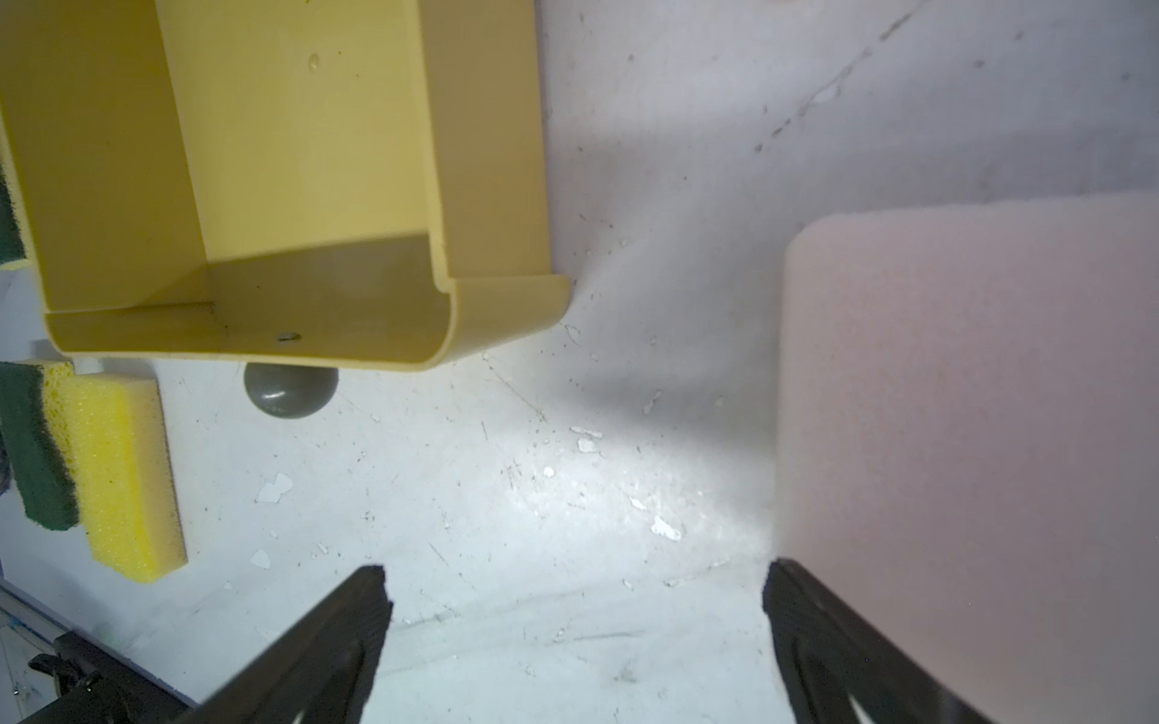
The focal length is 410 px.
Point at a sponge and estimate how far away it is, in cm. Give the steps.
Pixel: (127, 499)
Opposite edges: (105, 374), (140, 581)
Span in the image = sqrt((140 - 105)^2 + (581 - 374)^2) = 210 px
True span ≈ 12.1 cm
Depth = focal length * true span / span in the image = 410 * 12.1 / 210 = 23.6 cm
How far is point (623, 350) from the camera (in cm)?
13.2
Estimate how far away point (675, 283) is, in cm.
12.2
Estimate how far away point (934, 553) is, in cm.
10.6
